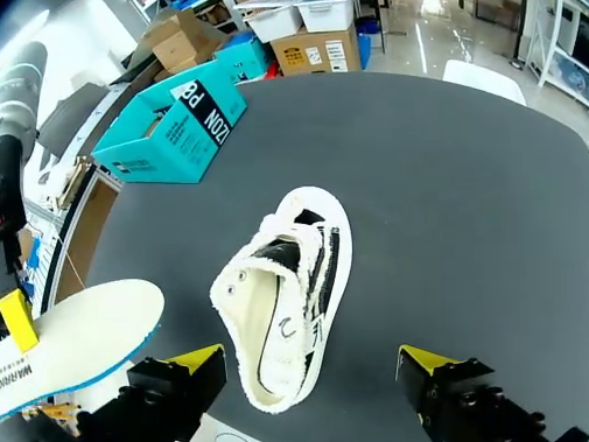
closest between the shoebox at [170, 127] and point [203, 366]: point [203, 366]
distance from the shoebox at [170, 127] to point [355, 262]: 0.358 metres
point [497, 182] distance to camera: 0.273 metres
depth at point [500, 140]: 0.302 metres
